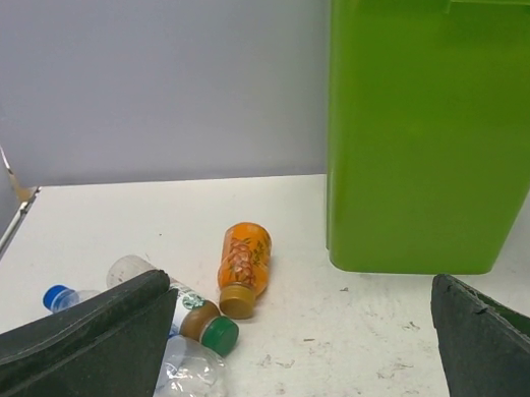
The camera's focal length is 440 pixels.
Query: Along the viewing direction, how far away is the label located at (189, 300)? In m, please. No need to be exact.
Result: 0.47m
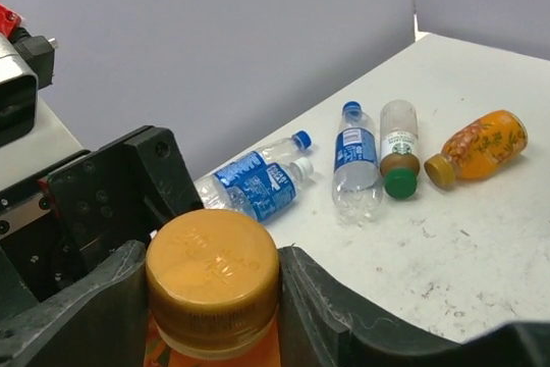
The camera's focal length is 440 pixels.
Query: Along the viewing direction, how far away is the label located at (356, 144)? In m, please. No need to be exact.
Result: 0.62m
